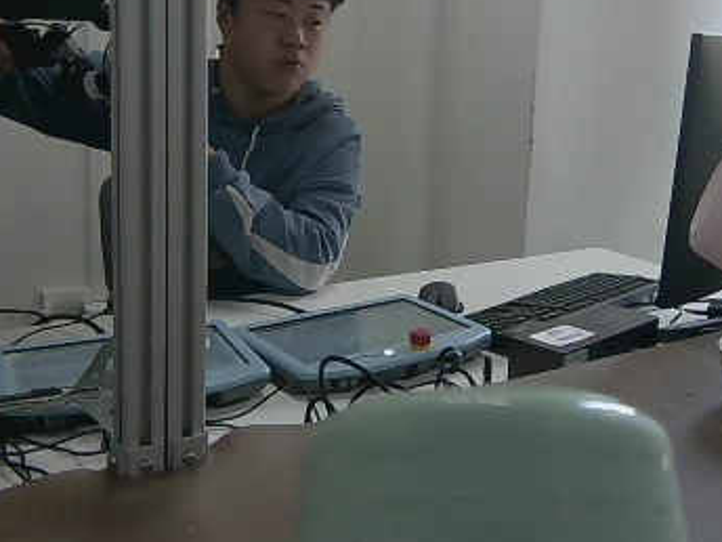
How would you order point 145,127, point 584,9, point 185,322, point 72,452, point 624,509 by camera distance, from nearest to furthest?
point 624,509
point 145,127
point 185,322
point 72,452
point 584,9

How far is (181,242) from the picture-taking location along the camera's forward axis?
714 mm

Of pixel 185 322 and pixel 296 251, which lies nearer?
pixel 185 322

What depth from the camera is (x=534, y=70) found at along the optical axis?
8.523 feet

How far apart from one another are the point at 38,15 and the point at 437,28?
181.5 centimetres

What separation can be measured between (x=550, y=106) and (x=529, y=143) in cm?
12.9

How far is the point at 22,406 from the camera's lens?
997 millimetres

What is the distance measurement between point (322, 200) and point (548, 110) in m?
1.25

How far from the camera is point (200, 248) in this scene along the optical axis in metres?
0.72

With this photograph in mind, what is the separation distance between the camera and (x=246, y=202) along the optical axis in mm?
1495

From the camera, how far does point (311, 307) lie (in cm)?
152.1

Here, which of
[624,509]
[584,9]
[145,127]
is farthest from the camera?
[584,9]

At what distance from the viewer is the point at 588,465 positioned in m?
0.13

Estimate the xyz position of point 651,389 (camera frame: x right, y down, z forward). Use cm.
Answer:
(28.5, 11.7, 95.4)

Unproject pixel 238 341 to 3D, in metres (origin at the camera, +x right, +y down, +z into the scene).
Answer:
(-0.156, 0.089, 1.264)

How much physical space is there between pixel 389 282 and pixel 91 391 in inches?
29.74

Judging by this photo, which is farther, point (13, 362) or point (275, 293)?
point (275, 293)

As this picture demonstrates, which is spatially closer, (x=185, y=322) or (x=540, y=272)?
(x=185, y=322)

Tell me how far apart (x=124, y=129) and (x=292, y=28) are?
33.92 inches

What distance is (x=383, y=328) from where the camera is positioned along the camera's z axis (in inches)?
52.85

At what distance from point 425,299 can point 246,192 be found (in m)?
0.32

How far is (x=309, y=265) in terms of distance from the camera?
1.56 metres

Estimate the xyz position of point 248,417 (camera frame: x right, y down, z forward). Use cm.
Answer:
(-12.4, 16.2, 111.0)
